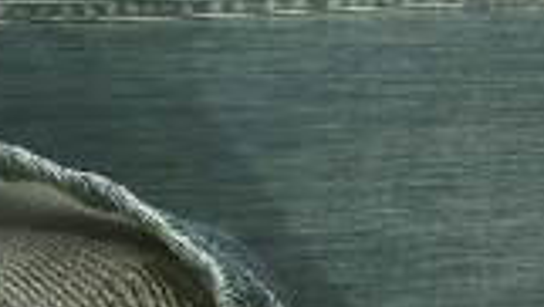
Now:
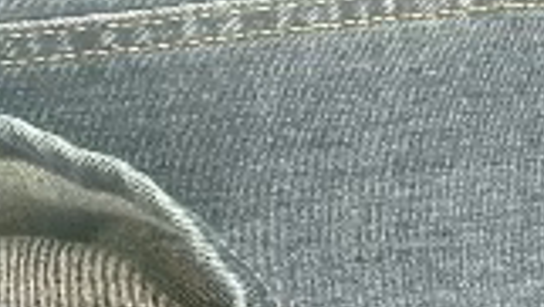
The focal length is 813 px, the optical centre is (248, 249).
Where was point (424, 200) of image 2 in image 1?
[422, 146]
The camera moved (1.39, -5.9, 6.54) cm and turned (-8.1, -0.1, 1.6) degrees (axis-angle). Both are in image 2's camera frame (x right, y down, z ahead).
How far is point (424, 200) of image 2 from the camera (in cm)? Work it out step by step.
Same point in image 1: (422, 146)
Lens distortion: small
With the camera's turn undone = (422, 146) rotated by (8.1, 0.1, -1.6) degrees = (424, 21)
Disparity in y = 21 - 200 = -179 px
Pixels from centre = 21 - 249 = -228 px
Depth = (focal length * move down - pixels from centre * move ahead) / disparity = (813 * (-5.9) - (-228) * 6.54) / (-179) = (-4796.7 - (-1491.12)) / (-179) = -3305.58 / (-179) = 18.5 cm
